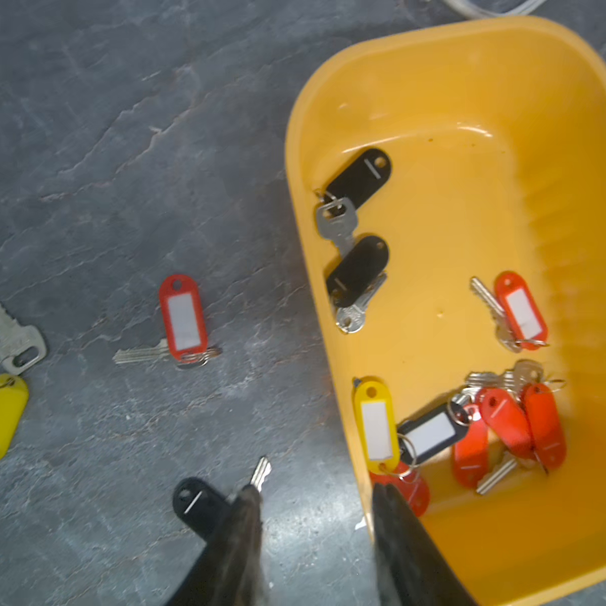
1. Of the two ends of the x-interval covering the black-tagged key at (361,266) and the silver key at (18,337), which, right or left, is set by the silver key at (18,337)?
A) right
B) left
B
2. Which piece, right or left, would the red-tagged key at (180,301) land in if the picture were sliced top to bottom at a point between the black-tagged key at (361,266) and the red-tagged key at (180,301)?
A) right
B) left
B
3. If the wrist rolled 180 degrees so the camera is upside down, would the red-tagged key at (180,301) show up to the right or left of the silver key at (18,337)?
A) right
B) left
B
